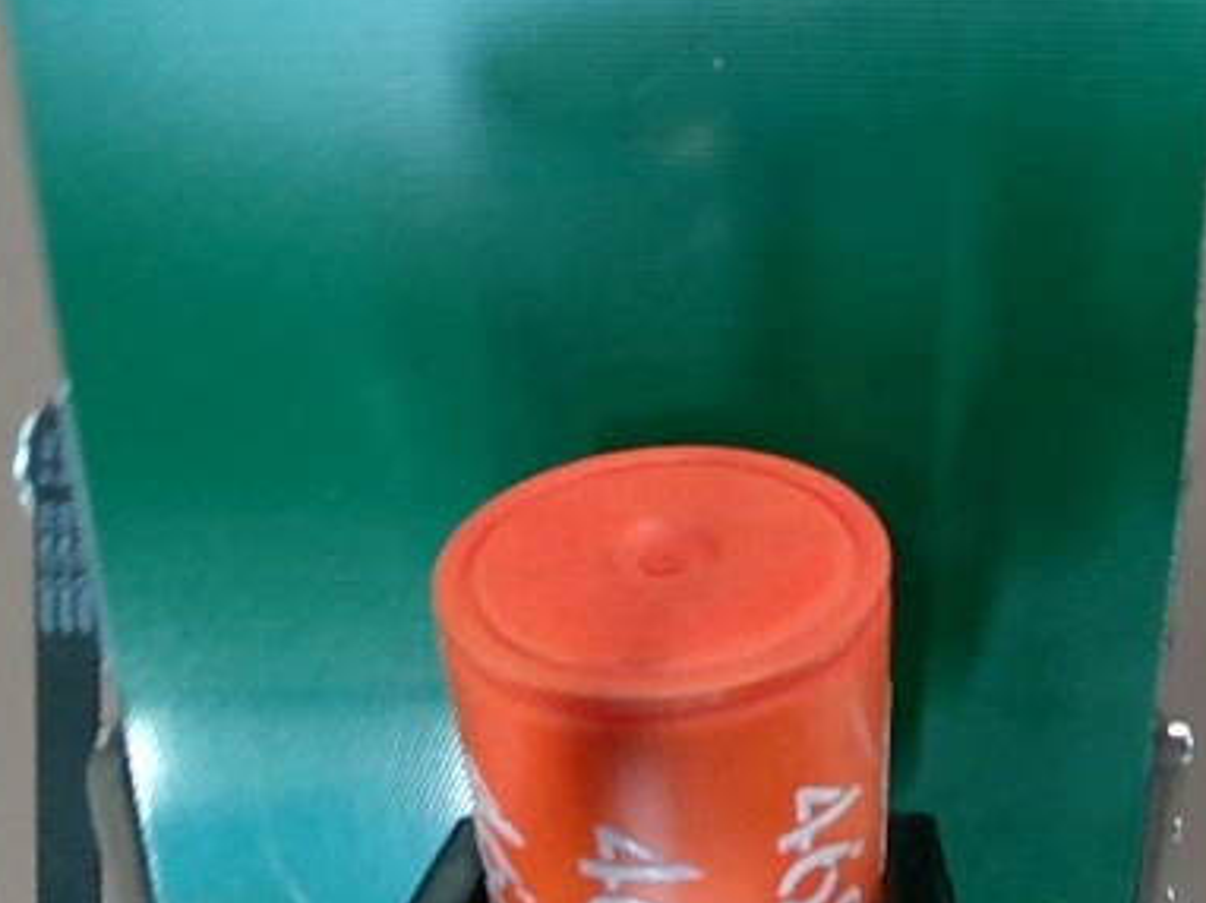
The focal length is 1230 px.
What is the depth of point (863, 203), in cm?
15.3
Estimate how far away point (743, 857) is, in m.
0.114
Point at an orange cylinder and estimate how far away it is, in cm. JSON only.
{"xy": [670, 819], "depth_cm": 11.1}
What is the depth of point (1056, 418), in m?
0.161
